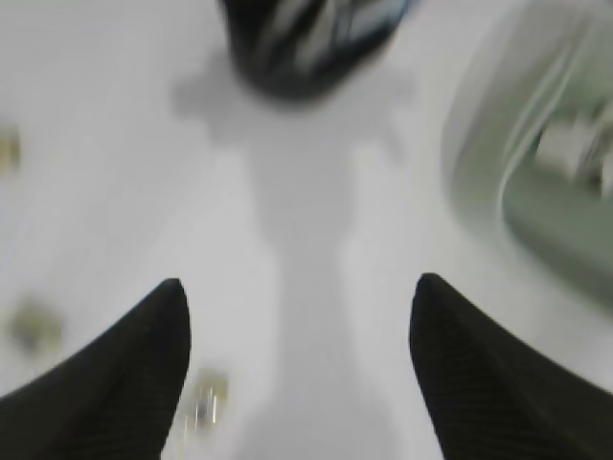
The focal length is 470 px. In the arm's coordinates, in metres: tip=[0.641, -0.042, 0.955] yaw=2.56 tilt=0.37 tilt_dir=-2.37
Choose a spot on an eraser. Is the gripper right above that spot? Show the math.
Eraser: at (204, 397)
Spot straight below the gripper: (275, 234)
Gap right in the image ≈ -0.046 m
Gap up in the image ≈ -0.102 m
Image right, in the arm's axes = (cos(yaw), sin(yaw)) = (cos(2.56), sin(2.56)) = (-0.836, 0.549)
Image up, in the arm's axes = (-sin(yaw), cos(yaw)) = (-0.549, -0.836)
Move = gap right × image right + gap up × image up = -0.046 × (-0.836, 0.549) + (-0.102) × (-0.549, -0.836) = (0.094, 0.060) m
Target = tip + move = (0.641, -0.042) + (0.094, 0.060) = (0.735, 0.018) m
Length of the move = √(0.094² + 0.060²) = 0.112 m
Lined up (within 0.02 m)? 0.112 ≥ 0.02, so no
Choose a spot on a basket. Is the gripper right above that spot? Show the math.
Basket: at (546, 181)
Spot straight below the gripper: (275, 234)
Gap right in the image ≈ 0.180 m
Gap up in the image ≈ 0.032 m
Image right, in the arm's axes = (cos(yaw), sin(yaw)) = (cos(2.56), sin(2.56)) = (-0.836, 0.549)
Image up, in the arm's axes = (-sin(yaw), cos(yaw)) = (-0.549, -0.836)
Move = gap right × image right + gap up × image up = 0.180 × (-0.836, 0.549) + 0.032 × (-0.549, -0.836) = (-0.168, 0.072) m
Target = tip + move = (0.641, -0.042) + (-0.168, 0.072) = (0.473, 0.030) m
Length of the move = √((-0.168)² + 0.072²) = 0.183 m
Lined up (within 0.02 m)? 0.183 ≥ 0.02, so no
